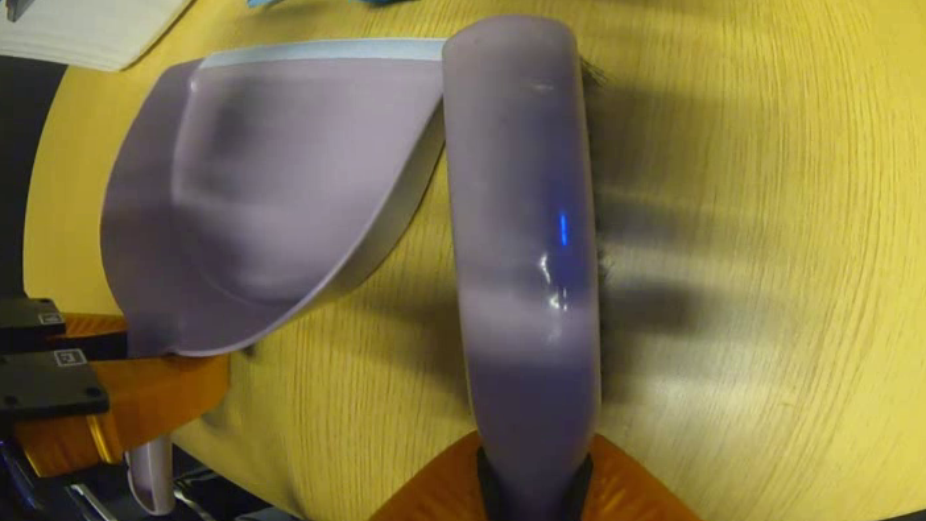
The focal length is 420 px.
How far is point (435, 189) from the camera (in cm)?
16.5
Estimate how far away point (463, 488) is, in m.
0.099
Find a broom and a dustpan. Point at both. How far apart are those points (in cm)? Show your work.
Broom: pixel (520, 242), depth ≈ 9.6 cm
Dustpan: pixel (268, 176), depth ≈ 18.1 cm
Gap in the image plane ≈ 13.6 cm
Depth gap = 18.1 − 9.6 = 8.5 cm
Distance = √(gap in the image plane² + depth gap²) = √(13.6² + 8.5²) = 16.0 cm
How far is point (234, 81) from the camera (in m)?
0.182
